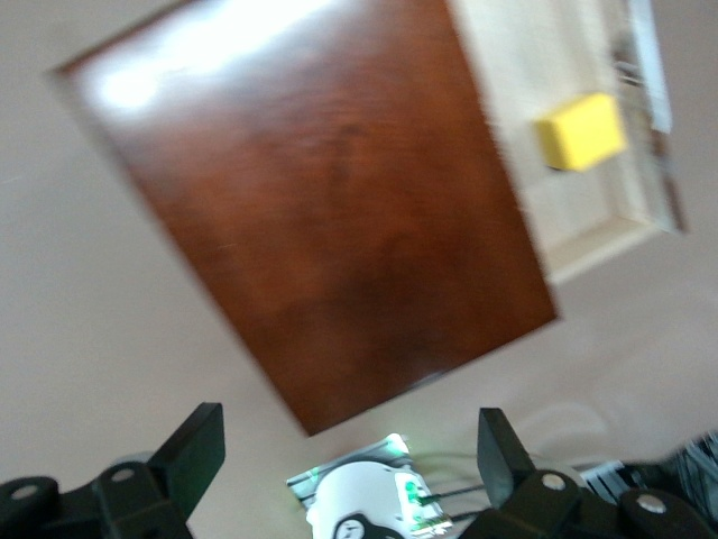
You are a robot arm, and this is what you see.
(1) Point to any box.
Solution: (314, 215)
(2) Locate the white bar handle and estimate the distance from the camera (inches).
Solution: not in frame
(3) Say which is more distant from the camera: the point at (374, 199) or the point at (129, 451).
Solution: the point at (129, 451)
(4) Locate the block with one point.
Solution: (580, 131)
